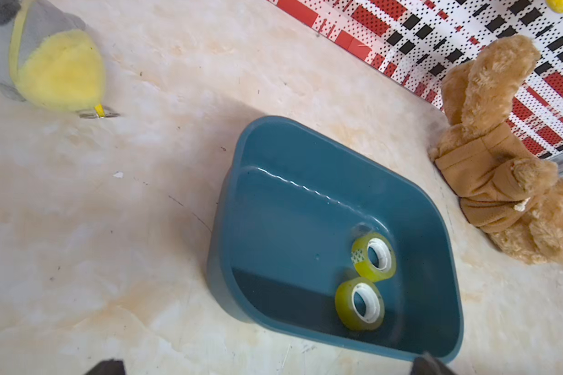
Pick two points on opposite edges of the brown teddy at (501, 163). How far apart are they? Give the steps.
Physical size ≈ 28.2 cm
Endpoints: (473, 61), (529, 263)
Size in the image = √((529 − 473)² + (263 − 61)²) = 210 px
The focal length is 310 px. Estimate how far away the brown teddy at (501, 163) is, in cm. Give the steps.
Depth = focal length × physical size / size in the image = 310 × 28.2 / 210 = 41.6 cm
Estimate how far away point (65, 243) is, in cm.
21.2
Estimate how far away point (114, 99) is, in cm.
26.8
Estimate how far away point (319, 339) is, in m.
0.20
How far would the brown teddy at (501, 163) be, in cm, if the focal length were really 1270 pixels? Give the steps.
Depth = focal length × physical size / size in the image = 1270 × 28.2 / 210 = 170.5 cm
